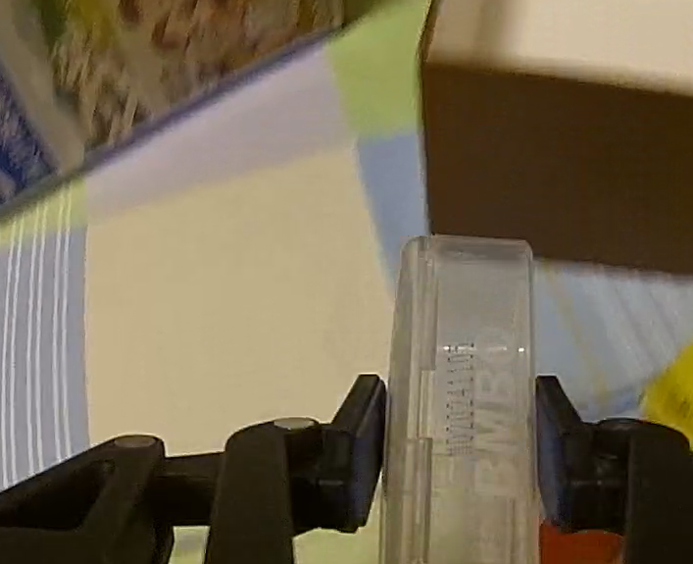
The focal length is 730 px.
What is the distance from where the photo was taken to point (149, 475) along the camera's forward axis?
94 mm

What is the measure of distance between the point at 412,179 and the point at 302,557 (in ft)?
0.608

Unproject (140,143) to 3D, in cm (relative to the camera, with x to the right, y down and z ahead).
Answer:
(-11.6, -7.4, 39.0)

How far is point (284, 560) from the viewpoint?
2.88 inches

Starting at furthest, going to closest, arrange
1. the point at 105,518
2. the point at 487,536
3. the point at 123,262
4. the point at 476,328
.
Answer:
1. the point at 123,262
2. the point at 476,328
3. the point at 487,536
4. the point at 105,518

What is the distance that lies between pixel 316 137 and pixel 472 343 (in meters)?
0.252

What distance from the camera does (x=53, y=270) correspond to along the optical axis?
0.354m

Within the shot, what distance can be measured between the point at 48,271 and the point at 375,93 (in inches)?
7.83

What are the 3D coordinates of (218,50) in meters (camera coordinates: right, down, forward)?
(-0.071, -0.122, 0.374)

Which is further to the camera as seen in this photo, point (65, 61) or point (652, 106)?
point (65, 61)

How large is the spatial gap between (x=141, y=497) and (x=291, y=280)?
0.816 ft

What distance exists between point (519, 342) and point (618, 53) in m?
0.304

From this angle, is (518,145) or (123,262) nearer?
(518,145)

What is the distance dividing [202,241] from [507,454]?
0.246 meters

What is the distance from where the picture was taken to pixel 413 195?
350mm

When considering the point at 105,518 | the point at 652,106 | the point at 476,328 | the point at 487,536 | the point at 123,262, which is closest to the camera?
the point at 105,518

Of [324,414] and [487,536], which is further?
[324,414]

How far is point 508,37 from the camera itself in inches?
15.69

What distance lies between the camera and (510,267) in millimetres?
152

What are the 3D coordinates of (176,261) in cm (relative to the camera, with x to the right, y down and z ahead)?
(-8.2, -0.9, 34.8)

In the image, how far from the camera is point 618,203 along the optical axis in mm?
270

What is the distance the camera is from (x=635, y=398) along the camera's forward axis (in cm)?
28.5

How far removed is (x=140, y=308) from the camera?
33.7 cm
